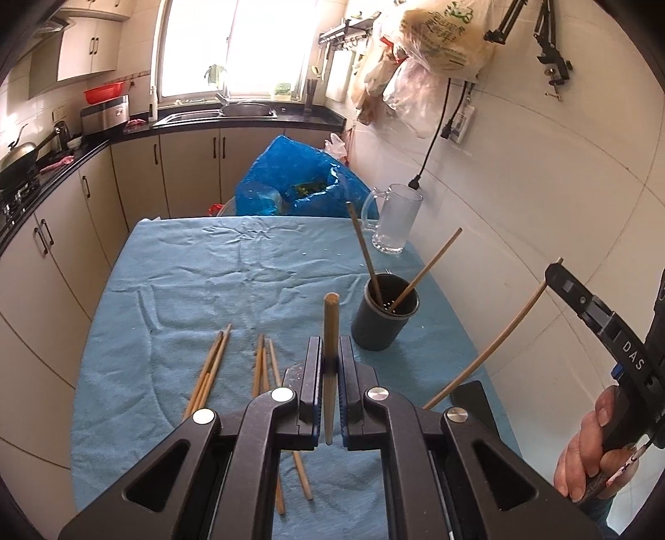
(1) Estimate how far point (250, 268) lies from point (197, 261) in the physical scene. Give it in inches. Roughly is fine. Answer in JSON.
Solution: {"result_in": 4}
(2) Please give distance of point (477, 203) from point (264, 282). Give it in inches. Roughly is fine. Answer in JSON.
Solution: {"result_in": 21}
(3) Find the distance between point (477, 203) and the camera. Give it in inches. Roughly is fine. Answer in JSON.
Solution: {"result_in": 21}
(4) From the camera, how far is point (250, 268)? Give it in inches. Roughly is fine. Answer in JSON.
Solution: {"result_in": 19}
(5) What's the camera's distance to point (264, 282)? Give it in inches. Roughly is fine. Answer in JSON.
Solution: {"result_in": 18}
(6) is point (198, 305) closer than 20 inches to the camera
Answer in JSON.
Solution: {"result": true}
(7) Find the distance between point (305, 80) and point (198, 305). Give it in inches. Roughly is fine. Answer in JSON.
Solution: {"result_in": 71}
